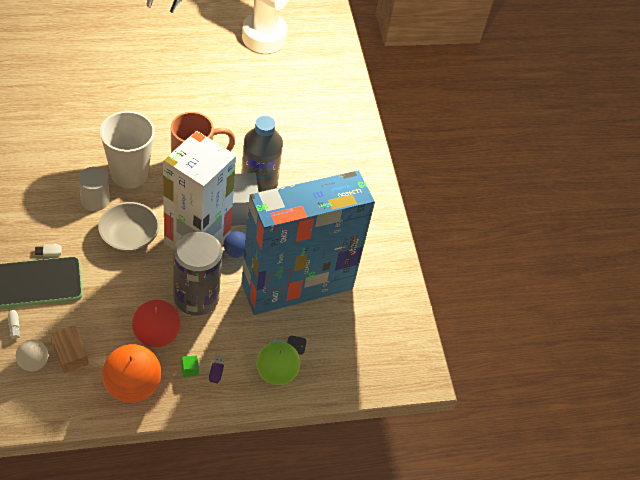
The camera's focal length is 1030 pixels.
> The USB stick near <48, 250> is how far from the camera? Give it in meters. A rough figure will do.
1.5 meters.
> Estimate, in the real 3D scene, the distance from the plug near <216, 370> to the bowl near <129, 226>. Give it in meters. A rough figure will do.
0.3 meters.
> How much distance separates the camera from the spot at <212, 131>? Give it in meters. A rough figure will do.
1.6 meters.
> How far back from the lens is the bowl near <129, 226>? Give it in meters. A rough figure will do.
1.6 meters.
> Could you estimate how much farther the spot at <364, 462> is from the camera than the plug near <216, 370>? Give it in meters. A rough figure will do.
0.9 meters.
> How far into the scene is the box near <305, 240>, counting from the camera? Give it in meters. A rough figure will do.
1.4 meters.
